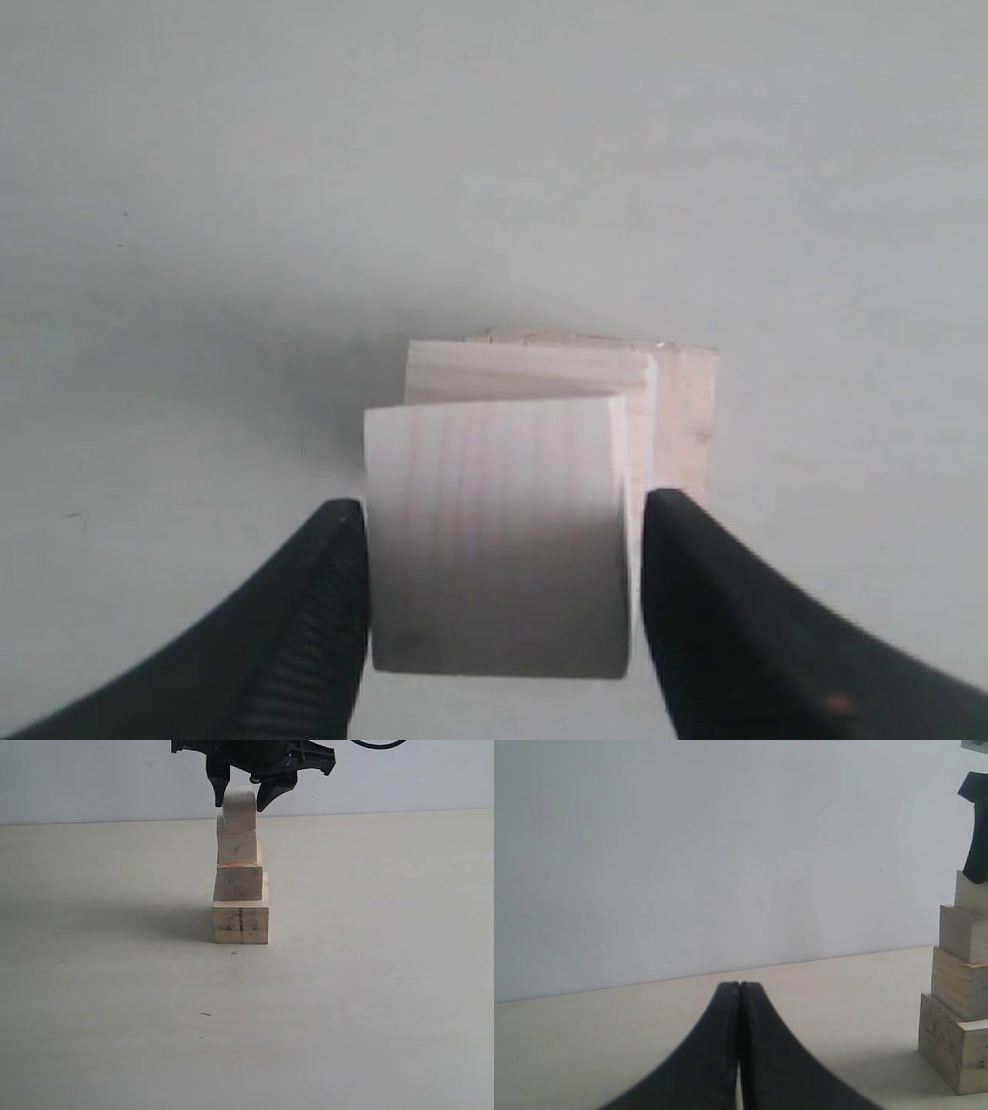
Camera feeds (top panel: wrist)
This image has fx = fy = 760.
- Camera-to-spot at pixel (x=882, y=521) range?
- Looks like 0.309 m.
- Could you estimate how far the smallest cube at (x=501, y=541) is from the camera?
- It's about 0.112 m away.
- between the spot at pixel (x=590, y=364) and the spot at pixel (x=675, y=378) which is further from camera
- The spot at pixel (x=675, y=378) is more distant.
- what's the gap in depth from the spot at pixel (x=812, y=518) to the spot at pixel (x=205, y=593)
- Approximately 0.057 m.
- Figure out whether the spot at pixel (x=332, y=591) or the spot at pixel (x=520, y=314) is nearer the camera.
- It looks like the spot at pixel (x=332, y=591) is nearer.
